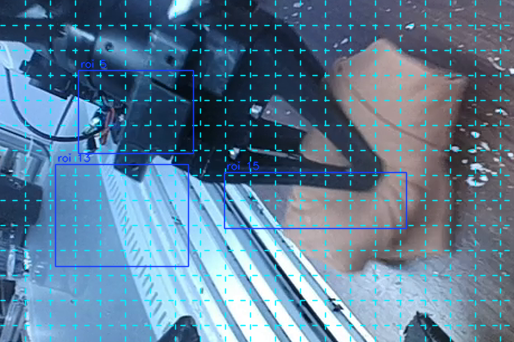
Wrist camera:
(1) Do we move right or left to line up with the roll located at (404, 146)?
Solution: right
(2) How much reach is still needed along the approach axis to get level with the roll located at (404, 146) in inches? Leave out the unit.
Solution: 2.8
